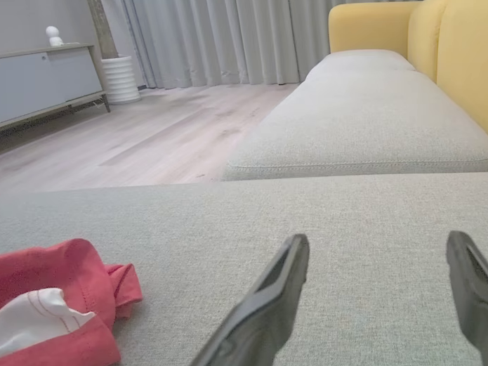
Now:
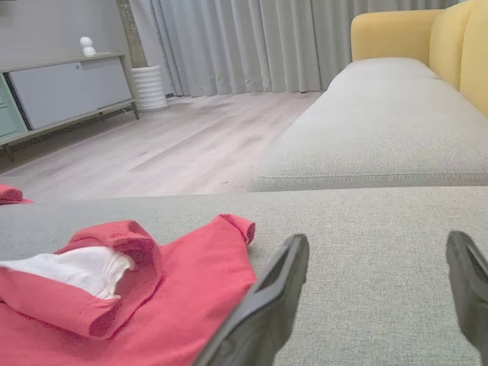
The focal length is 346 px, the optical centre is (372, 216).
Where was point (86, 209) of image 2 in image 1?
[54, 200]
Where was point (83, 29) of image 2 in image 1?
[49, 18]
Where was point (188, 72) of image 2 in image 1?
[161, 64]
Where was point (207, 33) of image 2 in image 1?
[180, 23]
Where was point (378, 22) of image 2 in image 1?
[356, 13]
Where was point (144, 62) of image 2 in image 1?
[115, 52]
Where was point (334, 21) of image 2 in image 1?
[312, 13]
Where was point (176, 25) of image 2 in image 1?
[147, 15]
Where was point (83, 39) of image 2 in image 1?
[49, 29]
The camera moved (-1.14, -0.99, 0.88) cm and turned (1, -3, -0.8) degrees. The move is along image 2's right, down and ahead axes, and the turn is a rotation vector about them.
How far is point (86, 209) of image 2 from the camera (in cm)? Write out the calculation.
Same point in image 1: (54, 200)
Lens distortion: too large to triangulate
Depth ≈ 43.8 cm
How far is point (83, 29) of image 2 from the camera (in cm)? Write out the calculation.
Same point in image 1: (49, 18)
Lens distortion: too large to triangulate
Depth ≈ 255.9 cm
